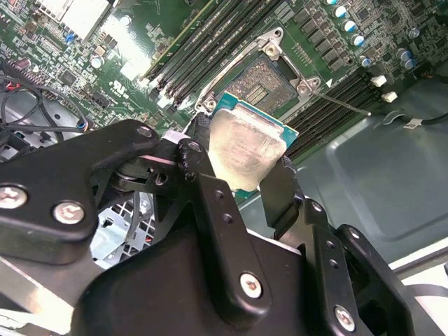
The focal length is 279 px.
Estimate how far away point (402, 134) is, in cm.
23.3
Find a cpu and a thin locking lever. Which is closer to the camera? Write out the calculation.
Cpu: at (246, 147), depth ≈ 14.6 cm
Thin locking lever: at (341, 103), depth ≈ 25.8 cm
Depths: 14.6 < 25.8
Answer: cpu
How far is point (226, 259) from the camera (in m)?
0.065
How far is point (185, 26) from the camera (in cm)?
22.6
